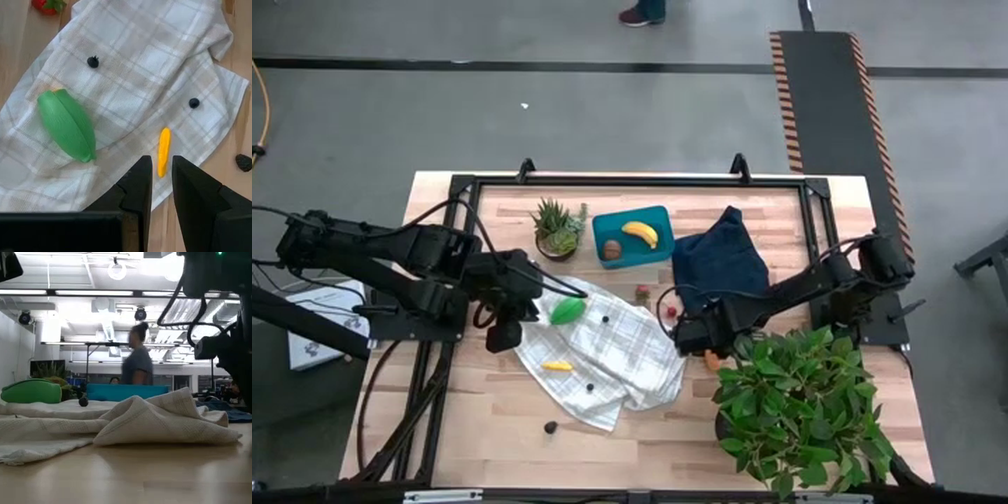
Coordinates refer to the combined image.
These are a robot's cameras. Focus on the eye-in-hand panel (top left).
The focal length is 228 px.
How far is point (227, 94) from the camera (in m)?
0.347
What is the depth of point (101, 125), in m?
0.286
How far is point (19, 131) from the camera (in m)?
0.260
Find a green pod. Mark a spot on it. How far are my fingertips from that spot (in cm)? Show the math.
Where the fingertips would meet: pixel (165, 167), depth ≈ 11.0 cm
Green pod: pixel (66, 125), depth ≈ 24.1 cm
Ahead = object depth − fingertip depth = 24.1 − 11.0 = 13.1 cm
Right of the fingertips ≈ -9.3 cm
Down from the fingertips ≈ -2.2 cm
Total distance = √(ahead² + right² + down²) = √(13.1² + (-9.3)² + (-2.2)²) = 16.2 cm
